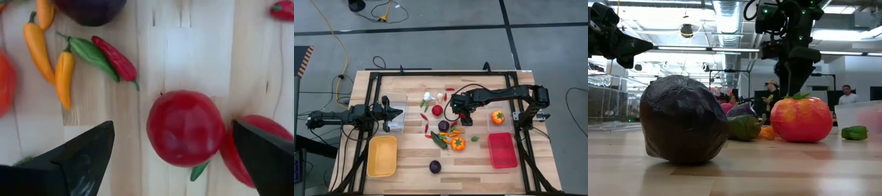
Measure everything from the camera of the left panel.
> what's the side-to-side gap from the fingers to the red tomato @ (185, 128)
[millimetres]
11 mm to the right
